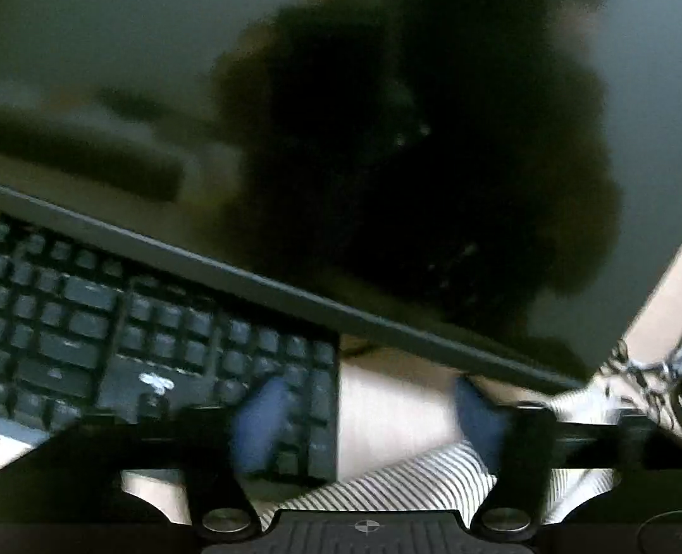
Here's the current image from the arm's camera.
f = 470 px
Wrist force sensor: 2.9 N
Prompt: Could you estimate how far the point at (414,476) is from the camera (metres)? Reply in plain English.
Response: The depth is 0.302 m.

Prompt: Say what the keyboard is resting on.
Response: The keyboard is resting on a light wooden desk.

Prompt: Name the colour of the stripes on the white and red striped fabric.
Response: Black

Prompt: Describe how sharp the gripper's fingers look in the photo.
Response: The gripper's fingers look blurry and out of focus.

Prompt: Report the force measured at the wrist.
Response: 2.9 N

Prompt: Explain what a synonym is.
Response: A synonym is a word that means the same or nearly the same as another word.

